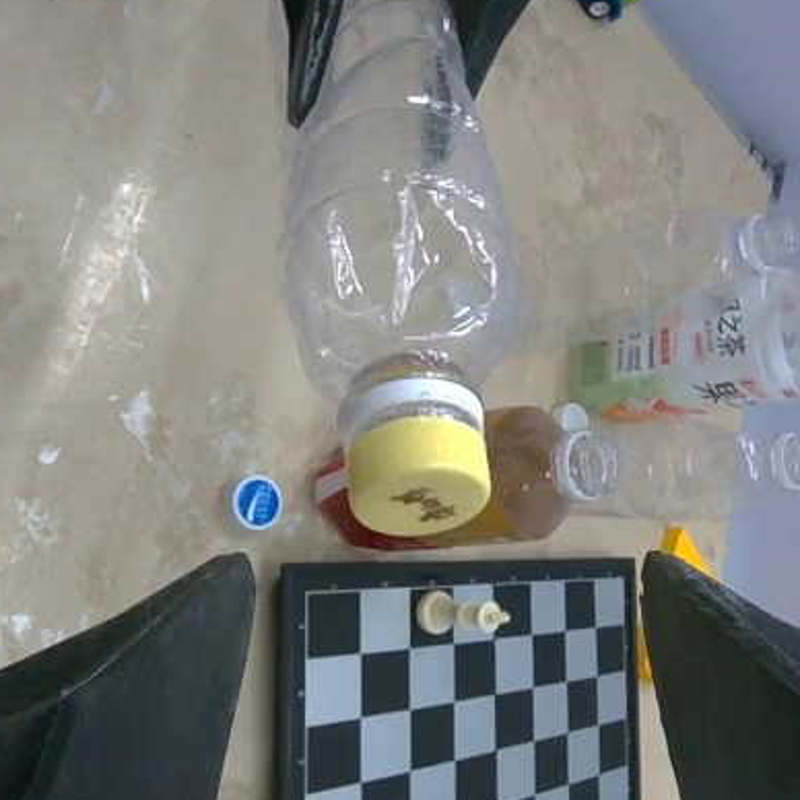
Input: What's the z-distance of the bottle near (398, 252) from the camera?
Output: 17.4cm
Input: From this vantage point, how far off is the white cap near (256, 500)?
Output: 42.8cm
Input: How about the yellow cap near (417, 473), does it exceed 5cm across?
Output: Nope
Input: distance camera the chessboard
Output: 50.0cm
